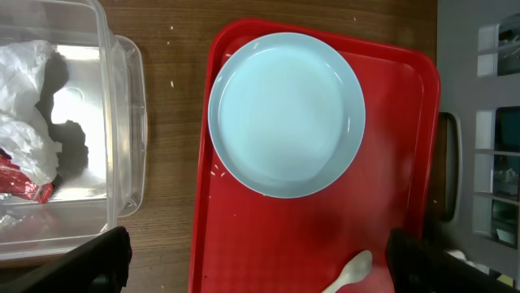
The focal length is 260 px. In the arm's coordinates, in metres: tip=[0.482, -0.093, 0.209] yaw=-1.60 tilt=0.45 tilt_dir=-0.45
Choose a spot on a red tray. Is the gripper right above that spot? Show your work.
Red tray: at (217, 169)
Going straight down, the gripper lands at: (223, 168)
Offset right in the picture: about -0.007 m
Offset up in the picture: about -0.002 m
Picture right, in the arm's axes = (cos(yaw), sin(yaw)) = (cos(-1.60), sin(-1.60)) = (-0.029, -1.000)
Picture up, in the arm's axes = (-sin(yaw), cos(yaw)) = (1.000, -0.029)
Move = offset right * picture right + offset up * picture up = -0.007 * (-0.029, -1.000) + (-0.002) * (1.000, -0.029) = (-0.002, 0.007) m
New position = tip + move = (0.482, -0.093) + (-0.002, 0.007) = (0.480, -0.086) m
Distance to move = sqrt((-0.002)^2 + 0.007^2) = 0.007 m
Lined up (within 0.02 m)? 0.007 < 0.02, so yes
